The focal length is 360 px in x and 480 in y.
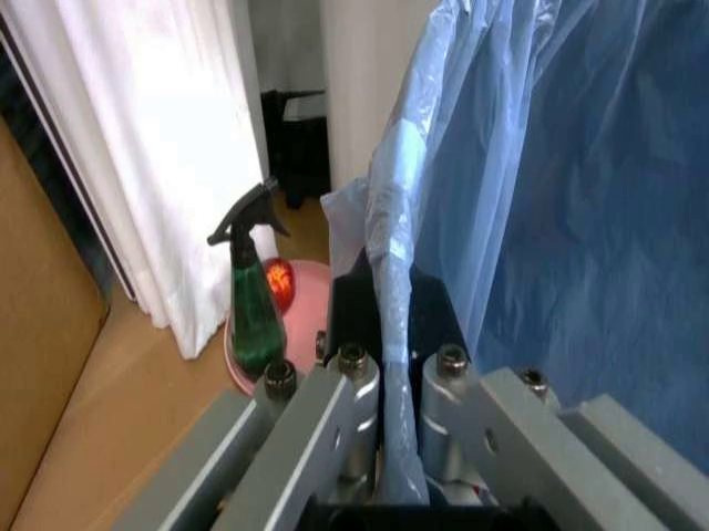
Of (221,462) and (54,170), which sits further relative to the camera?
(54,170)

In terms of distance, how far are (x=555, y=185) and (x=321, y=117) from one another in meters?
0.624

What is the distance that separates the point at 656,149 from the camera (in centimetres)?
17.7

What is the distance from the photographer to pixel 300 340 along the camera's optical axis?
559 millimetres

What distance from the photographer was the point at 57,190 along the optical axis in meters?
0.517

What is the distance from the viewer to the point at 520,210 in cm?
21.0

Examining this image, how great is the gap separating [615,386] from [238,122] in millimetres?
440

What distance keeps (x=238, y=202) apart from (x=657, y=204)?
363mm

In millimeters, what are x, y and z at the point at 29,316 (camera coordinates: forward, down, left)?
(444, 47, 402)

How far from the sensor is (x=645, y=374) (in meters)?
0.203

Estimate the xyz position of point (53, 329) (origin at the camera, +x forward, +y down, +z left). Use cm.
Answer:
(48.1, 6.3, 40.2)

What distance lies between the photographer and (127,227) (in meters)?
0.455

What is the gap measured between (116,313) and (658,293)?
0.693m

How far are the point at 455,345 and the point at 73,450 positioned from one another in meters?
0.578

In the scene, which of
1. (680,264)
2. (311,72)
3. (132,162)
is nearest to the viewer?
(680,264)

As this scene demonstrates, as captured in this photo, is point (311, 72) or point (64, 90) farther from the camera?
point (311, 72)

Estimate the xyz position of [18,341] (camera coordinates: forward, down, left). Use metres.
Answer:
(0.431, 0.068, 0.403)

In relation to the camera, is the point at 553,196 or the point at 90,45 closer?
the point at 553,196

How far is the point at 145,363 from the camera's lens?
0.547m

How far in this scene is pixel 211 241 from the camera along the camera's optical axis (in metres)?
0.400

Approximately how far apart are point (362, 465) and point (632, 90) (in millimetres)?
184

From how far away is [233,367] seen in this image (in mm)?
517

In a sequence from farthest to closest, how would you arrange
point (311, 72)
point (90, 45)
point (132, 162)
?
point (311, 72)
point (132, 162)
point (90, 45)
